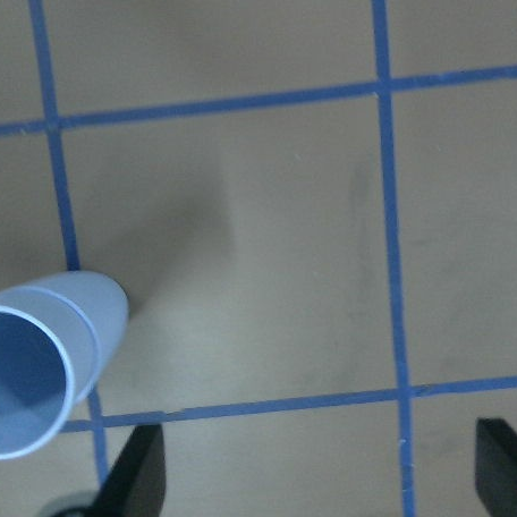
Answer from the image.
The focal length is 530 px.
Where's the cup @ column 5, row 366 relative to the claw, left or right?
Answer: Left.
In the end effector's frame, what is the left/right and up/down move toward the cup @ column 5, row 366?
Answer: Left 18.4 cm; down 3.8 cm.
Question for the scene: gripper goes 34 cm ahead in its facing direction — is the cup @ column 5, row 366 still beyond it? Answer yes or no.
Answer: No.
